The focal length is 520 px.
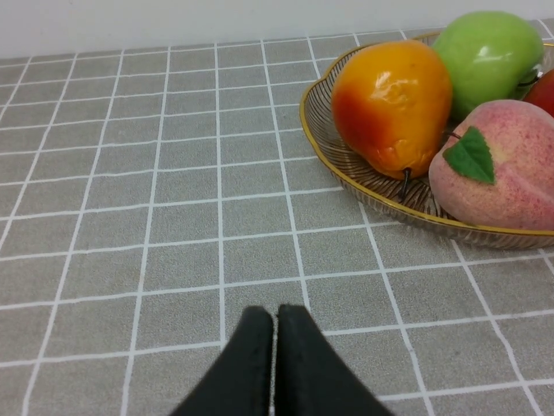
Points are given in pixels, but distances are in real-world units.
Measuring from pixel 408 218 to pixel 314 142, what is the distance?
8.3 cm

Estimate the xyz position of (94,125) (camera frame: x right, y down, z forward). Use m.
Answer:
(-0.153, -0.069, 0.434)

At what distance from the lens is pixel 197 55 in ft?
1.74

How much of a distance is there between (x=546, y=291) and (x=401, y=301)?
81 millimetres

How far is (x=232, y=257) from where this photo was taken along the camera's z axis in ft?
1.04

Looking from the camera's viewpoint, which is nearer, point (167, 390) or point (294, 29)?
point (167, 390)

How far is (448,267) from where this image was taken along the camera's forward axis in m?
0.31

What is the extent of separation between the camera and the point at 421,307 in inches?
11.28

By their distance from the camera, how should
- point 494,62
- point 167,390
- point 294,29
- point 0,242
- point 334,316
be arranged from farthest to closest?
point 294,29, point 494,62, point 0,242, point 334,316, point 167,390

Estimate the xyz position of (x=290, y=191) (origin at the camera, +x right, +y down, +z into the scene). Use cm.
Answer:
(0.9, -1.2, 36.4)

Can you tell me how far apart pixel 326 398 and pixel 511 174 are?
0.761 feet

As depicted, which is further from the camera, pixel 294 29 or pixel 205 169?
pixel 294 29

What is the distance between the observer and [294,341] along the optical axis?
9.6 centimetres

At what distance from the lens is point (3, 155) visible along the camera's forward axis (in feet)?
1.32

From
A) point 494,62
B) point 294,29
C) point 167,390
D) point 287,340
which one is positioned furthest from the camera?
point 294,29

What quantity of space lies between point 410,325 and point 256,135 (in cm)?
20.4

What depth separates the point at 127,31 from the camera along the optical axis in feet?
1.73

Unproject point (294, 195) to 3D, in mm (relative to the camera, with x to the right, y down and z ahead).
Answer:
(12, -9, 361)

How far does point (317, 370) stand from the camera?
0.281ft

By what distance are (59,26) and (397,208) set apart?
1.312ft

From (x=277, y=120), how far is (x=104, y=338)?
0.768 ft

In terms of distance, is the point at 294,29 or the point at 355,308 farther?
the point at 294,29

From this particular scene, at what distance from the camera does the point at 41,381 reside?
0.26m
